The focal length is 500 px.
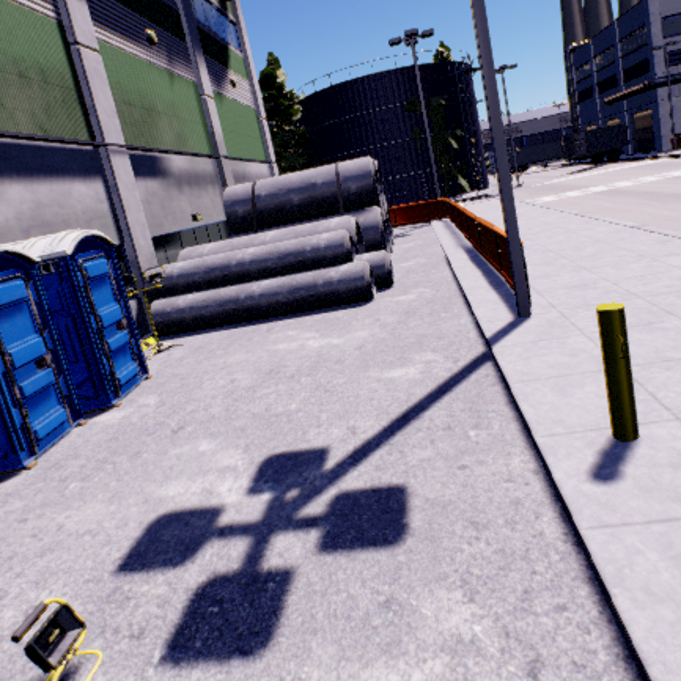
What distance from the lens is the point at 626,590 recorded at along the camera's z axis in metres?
3.11

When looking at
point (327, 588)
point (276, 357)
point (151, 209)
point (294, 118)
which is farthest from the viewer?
point (294, 118)

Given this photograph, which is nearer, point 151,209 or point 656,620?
point 656,620

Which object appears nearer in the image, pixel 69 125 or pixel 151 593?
pixel 151 593

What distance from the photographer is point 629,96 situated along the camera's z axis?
5054 centimetres

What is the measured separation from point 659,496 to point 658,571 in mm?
744

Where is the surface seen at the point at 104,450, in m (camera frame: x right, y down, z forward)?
(-3.17, 1.42, 7.08)

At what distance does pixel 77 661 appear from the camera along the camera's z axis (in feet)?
12.4

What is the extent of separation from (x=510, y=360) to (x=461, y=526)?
3.01 m

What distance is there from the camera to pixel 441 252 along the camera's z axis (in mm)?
17015

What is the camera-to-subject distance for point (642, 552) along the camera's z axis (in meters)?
3.33

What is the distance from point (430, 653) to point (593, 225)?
14806 mm

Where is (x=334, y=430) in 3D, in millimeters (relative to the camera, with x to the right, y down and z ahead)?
(-70, 1021, 6171)

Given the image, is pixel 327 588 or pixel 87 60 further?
pixel 87 60

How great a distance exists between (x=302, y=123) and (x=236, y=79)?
2619cm

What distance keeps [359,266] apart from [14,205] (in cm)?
727

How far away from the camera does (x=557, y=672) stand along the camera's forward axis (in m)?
2.93

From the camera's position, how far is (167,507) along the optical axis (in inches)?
212

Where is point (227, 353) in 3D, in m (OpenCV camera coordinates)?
(-2.31, 0.19, 10.46)

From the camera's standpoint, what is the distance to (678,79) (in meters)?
45.3

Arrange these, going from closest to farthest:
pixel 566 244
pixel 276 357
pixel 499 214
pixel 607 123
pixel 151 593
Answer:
1. pixel 151 593
2. pixel 276 357
3. pixel 566 244
4. pixel 499 214
5. pixel 607 123

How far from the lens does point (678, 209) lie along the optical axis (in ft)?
52.5

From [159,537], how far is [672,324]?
21.5 ft
